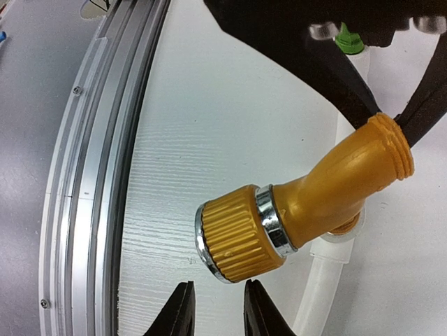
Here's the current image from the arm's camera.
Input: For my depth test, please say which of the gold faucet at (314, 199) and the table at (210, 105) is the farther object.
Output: table
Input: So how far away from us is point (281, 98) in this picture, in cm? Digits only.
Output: 22.8
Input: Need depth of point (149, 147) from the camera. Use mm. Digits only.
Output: 228
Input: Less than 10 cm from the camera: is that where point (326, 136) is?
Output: No
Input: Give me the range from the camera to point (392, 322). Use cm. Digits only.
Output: 15.9
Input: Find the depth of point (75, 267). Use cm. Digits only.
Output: 19.5
